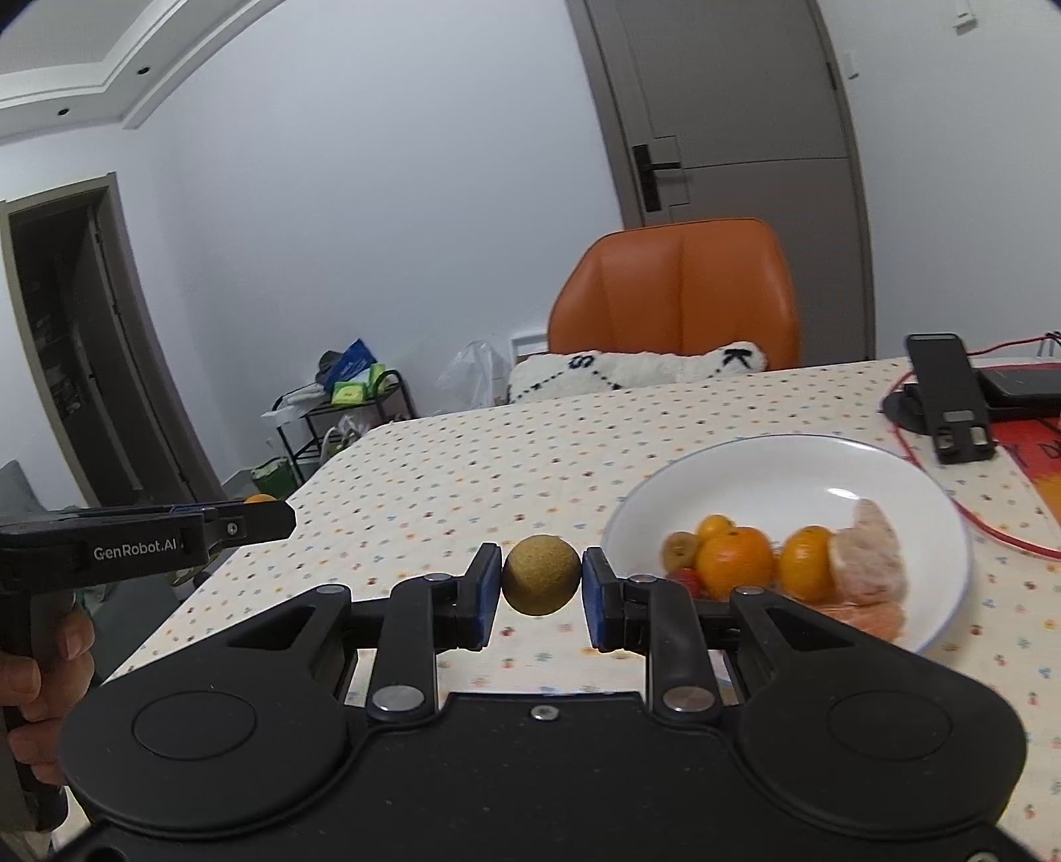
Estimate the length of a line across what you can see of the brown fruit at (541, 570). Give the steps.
Real span ≈ 2.2 cm
Opposite edges: (541, 535), (541, 616)
Span in the image = 616 − 535 = 81 px
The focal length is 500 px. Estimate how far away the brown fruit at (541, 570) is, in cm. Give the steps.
Depth = focal length × real span / span in the image = 500 × 2.2 / 81 = 13.6 cm
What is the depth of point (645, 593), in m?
0.098
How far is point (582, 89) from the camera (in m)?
1.369
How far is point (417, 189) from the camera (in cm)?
164.3
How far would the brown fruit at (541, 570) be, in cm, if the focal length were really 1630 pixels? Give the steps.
Depth = focal length × real span / span in the image = 1630 × 2.2 / 81 = 44.3 cm
